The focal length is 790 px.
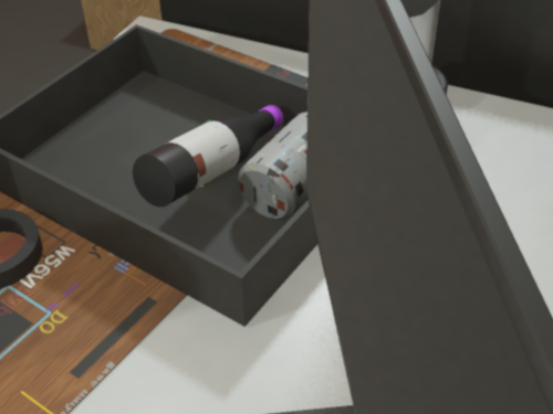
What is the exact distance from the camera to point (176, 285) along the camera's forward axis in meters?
0.83

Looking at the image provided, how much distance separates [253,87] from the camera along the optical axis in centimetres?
102.1

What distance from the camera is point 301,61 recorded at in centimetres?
115.4

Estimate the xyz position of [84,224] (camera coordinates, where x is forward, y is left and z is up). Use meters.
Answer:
(0.870, 0.215, -0.020)

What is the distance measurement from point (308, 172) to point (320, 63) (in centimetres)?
15.2

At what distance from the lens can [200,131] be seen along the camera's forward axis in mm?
875

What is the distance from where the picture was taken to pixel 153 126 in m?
1.04

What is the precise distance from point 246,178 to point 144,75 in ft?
1.08

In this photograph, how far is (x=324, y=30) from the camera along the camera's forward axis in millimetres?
534

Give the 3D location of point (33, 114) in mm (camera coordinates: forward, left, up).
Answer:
(980, 307, 118)

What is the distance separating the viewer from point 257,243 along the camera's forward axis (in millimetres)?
879

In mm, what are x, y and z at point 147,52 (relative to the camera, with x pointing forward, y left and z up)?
(1103, 182, 219)

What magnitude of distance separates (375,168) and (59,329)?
0.50m

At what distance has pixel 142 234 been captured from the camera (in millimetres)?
808

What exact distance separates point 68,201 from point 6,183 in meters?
0.12

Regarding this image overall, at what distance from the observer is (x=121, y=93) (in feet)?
3.59
